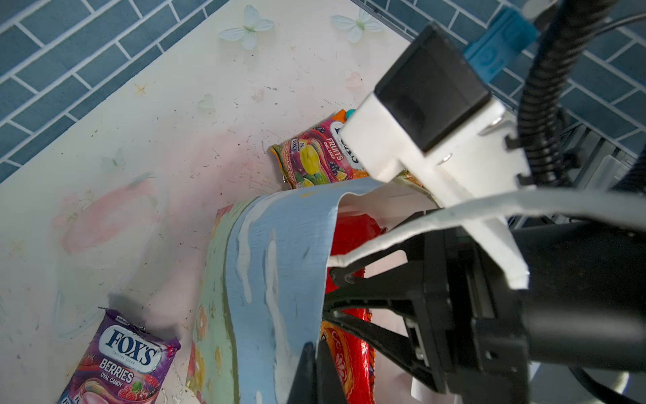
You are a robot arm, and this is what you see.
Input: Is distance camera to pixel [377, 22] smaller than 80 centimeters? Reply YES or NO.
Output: YES
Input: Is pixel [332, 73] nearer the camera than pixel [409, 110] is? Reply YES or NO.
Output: NO
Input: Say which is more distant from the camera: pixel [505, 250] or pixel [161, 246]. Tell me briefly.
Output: My answer is pixel [161, 246].
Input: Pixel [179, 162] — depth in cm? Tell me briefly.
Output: Approximately 40.6 centimeters.
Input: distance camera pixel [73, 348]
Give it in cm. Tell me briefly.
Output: Depth: 33.8 centimeters.
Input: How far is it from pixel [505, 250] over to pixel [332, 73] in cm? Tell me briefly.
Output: Somewhere around 46.8 centimeters.
